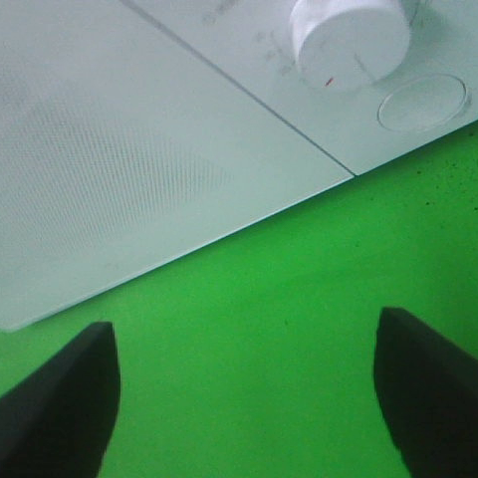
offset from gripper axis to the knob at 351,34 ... Right: 3.1 centimetres, up: 7.6 centimetres.
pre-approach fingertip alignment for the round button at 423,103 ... Right: 7.2 centimetres, up: 5.1 centimetres.
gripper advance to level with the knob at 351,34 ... 6.3 centimetres.
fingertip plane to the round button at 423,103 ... 10.7 centimetres.
